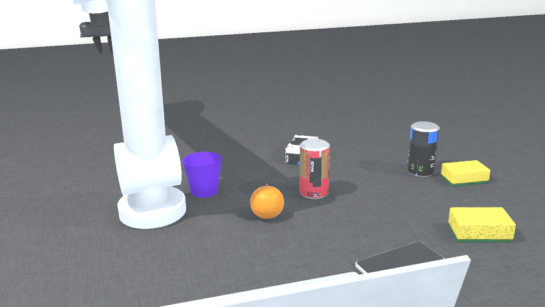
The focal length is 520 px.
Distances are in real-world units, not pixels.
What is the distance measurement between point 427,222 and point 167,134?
833mm

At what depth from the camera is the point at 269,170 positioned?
1.318 metres

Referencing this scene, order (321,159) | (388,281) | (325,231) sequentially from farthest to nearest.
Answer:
(321,159), (325,231), (388,281)

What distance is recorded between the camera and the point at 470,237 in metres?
0.991

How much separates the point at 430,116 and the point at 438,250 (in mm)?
795

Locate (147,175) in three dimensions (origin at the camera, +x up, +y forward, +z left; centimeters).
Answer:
(-4.4, 103.3, 24.6)

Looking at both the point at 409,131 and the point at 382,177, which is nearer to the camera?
the point at 382,177

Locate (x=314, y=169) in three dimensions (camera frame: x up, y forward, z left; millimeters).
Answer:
(-34, 1140, -91)

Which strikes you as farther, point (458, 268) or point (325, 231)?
point (325, 231)

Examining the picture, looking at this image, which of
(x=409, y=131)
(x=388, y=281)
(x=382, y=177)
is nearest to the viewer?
(x=388, y=281)

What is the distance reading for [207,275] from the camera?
91.6cm

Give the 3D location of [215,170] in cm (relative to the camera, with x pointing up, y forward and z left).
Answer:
(-3.7, 116.8, 12.7)

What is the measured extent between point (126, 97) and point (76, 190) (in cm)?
37.7

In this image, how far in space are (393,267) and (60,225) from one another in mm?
674

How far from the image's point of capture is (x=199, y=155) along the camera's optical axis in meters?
1.223

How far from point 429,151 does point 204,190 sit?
1.757 feet

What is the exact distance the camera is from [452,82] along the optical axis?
2.059m

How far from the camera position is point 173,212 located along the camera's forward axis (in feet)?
3.524

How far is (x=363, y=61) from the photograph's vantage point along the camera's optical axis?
2.422m

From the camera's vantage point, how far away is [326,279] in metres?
0.879

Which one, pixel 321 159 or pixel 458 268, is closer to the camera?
pixel 458 268

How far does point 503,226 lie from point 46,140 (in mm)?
1249

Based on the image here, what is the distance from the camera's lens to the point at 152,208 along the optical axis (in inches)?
42.29
